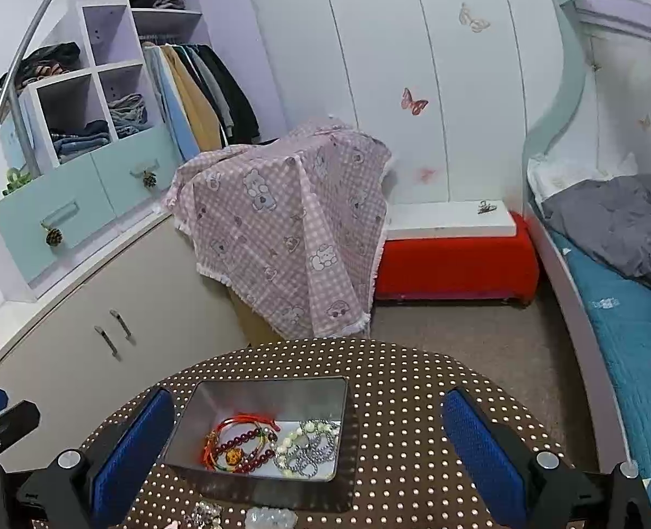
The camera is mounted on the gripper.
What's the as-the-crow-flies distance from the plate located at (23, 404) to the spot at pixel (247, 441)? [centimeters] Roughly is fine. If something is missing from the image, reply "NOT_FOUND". NOT_FOUND
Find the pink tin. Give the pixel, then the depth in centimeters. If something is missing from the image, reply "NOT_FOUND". NOT_FOUND
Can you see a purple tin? No.
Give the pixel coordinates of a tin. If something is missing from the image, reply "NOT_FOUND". (210, 421)
